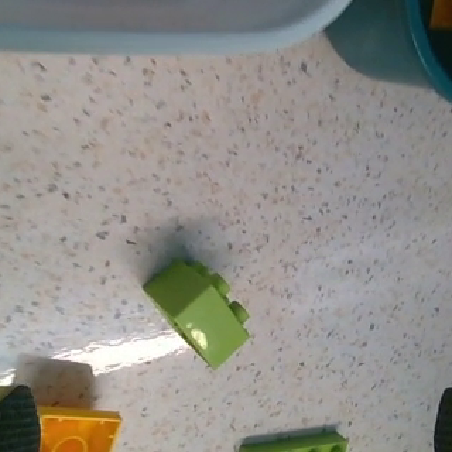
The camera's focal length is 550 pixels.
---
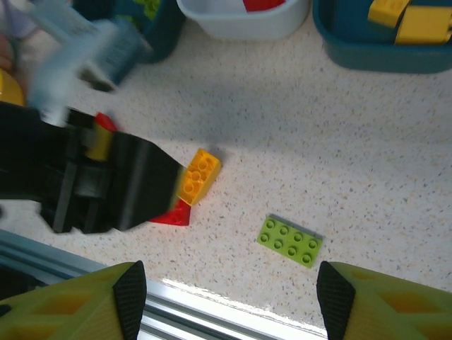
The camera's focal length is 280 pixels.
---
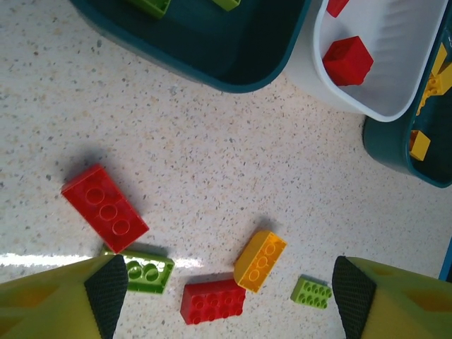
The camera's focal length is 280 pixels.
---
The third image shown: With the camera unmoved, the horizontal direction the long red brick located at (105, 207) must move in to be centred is right.
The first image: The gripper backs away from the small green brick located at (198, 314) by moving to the right.
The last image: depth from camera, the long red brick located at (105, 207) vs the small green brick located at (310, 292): closer
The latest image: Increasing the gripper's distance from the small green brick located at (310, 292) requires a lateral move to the left.
